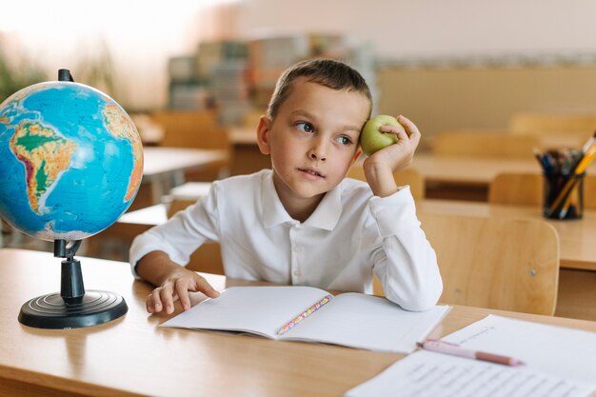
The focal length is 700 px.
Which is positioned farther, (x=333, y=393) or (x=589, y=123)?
(x=589, y=123)

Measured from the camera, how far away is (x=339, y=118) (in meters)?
1.37

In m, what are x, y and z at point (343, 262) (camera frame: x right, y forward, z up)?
(0.10, 1.50, -0.14)

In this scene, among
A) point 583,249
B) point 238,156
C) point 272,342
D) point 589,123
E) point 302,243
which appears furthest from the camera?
point 238,156

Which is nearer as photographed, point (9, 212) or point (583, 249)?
point (9, 212)

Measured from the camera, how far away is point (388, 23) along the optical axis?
6746 millimetres

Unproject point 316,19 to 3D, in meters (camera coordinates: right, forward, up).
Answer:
(0.19, 7.20, 1.84)

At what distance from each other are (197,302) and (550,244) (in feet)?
2.54

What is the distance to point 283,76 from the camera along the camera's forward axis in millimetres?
1521

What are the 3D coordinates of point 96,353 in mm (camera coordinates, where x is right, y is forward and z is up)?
(-301, 1047, -232)

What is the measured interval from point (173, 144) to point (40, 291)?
3636 millimetres

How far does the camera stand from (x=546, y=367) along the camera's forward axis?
968 mm

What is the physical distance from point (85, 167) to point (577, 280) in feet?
4.31

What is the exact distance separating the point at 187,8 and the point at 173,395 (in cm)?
695

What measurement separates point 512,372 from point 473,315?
27cm

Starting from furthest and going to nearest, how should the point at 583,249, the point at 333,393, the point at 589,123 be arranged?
the point at 589,123 > the point at 583,249 > the point at 333,393

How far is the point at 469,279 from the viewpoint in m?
1.63

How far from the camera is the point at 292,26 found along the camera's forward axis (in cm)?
735

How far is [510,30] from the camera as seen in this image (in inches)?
245

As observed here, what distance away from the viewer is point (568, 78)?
607 centimetres

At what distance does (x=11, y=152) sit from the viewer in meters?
1.10

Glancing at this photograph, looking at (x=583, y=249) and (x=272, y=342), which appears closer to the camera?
(x=272, y=342)

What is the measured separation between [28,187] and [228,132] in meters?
3.81
